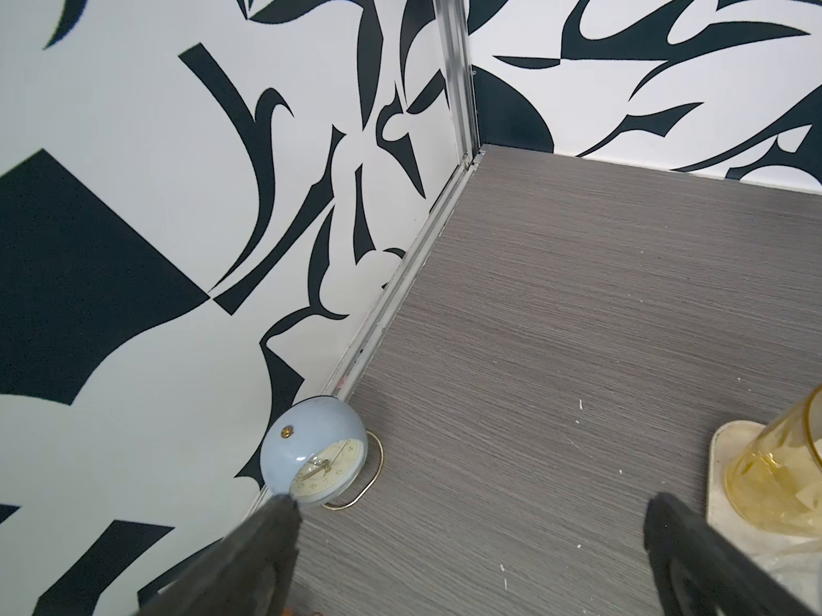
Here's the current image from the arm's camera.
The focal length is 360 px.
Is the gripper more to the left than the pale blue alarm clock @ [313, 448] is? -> No
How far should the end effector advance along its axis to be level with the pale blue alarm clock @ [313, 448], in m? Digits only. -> 0.154
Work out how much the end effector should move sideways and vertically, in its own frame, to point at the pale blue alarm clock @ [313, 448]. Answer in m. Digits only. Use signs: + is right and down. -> (-0.121, 0.137)
